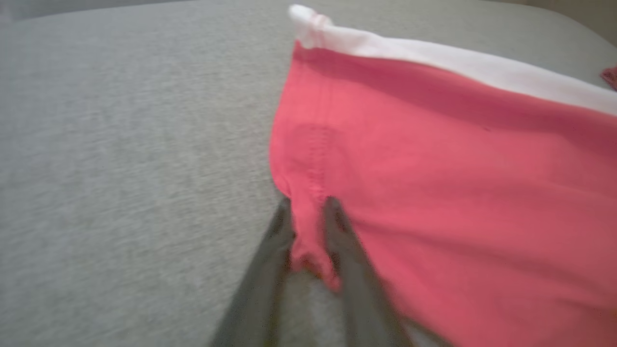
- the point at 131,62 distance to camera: 13 cm
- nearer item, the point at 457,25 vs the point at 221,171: the point at 221,171
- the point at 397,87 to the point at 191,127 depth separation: 2 cm
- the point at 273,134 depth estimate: 11 cm
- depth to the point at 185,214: 9 cm
